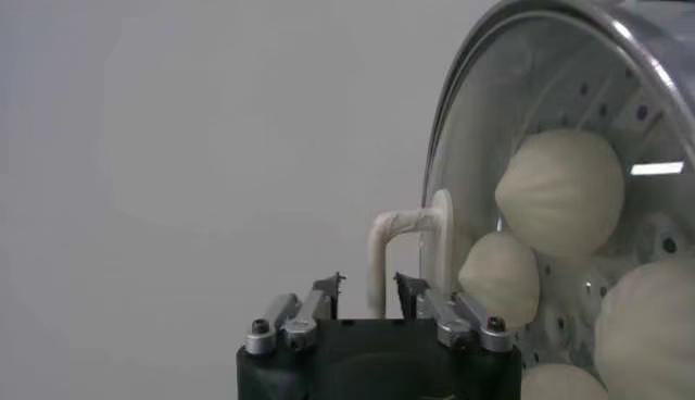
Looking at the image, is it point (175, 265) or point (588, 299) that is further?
point (175, 265)

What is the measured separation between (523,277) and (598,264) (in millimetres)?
48

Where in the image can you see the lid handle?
(378, 257)

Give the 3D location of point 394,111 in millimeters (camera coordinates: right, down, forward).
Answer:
(70, -139, 551)

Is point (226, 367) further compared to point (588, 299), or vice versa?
point (226, 367)

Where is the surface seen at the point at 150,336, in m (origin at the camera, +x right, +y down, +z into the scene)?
(-0.304, 0.206, 0.542)

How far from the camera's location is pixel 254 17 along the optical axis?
52.3 cm

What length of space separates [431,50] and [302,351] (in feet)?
1.671

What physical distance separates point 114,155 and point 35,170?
11.7cm

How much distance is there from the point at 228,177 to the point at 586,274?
0.463 m

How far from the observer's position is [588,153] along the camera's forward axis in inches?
8.55

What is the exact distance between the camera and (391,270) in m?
0.568

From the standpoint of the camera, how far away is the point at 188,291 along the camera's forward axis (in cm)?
54.3

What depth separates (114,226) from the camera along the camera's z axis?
0.531m

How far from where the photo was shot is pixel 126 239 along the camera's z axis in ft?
1.747

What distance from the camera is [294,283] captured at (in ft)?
1.815

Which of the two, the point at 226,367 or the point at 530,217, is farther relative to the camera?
the point at 226,367

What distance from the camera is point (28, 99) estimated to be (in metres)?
0.515
